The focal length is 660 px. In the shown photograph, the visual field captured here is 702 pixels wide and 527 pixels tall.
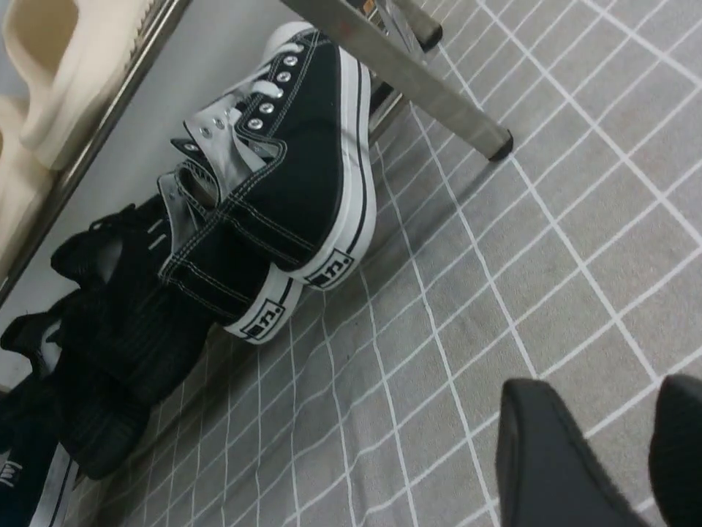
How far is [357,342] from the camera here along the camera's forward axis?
48.2cm

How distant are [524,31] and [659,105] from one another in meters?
0.17

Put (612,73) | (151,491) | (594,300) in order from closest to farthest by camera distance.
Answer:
1. (594,300)
2. (612,73)
3. (151,491)

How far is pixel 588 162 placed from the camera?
1.247 ft

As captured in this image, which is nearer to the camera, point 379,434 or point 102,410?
point 379,434

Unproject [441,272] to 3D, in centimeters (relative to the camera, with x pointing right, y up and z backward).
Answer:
(6.0, -0.6, -44.0)

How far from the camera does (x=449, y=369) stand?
1.275 feet

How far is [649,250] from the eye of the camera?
0.32m

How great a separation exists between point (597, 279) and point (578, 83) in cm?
15.2

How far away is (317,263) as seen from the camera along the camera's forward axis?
43.5cm

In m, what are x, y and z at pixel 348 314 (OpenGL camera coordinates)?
(-0.002, -0.039, -0.510)

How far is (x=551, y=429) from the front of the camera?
9.5 centimetres

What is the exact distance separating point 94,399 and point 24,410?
5.00 inches

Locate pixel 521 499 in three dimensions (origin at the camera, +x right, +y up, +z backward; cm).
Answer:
(2.1, -3.0, -8.3)

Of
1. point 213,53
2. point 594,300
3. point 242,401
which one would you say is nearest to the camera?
point 594,300

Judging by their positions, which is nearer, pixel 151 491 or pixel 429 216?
pixel 429 216

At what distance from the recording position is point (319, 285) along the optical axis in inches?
17.73

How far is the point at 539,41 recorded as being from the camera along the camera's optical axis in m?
0.48

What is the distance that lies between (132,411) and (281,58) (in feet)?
0.99

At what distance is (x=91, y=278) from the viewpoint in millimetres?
524

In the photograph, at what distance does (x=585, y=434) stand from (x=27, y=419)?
1.714ft

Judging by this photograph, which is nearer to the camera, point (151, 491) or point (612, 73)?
point (612, 73)

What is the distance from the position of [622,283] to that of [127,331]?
35.6cm
